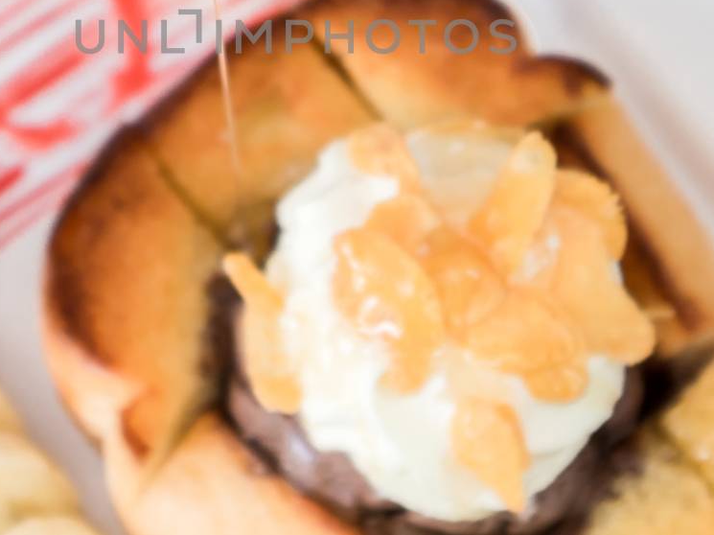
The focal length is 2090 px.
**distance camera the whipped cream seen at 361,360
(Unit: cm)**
32.2 cm

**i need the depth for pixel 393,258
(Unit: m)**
0.316 m

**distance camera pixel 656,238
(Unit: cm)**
36.2 cm

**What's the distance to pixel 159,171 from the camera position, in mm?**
363 mm

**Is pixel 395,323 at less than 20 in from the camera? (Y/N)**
Y

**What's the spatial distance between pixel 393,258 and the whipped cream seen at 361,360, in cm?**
1.8 cm

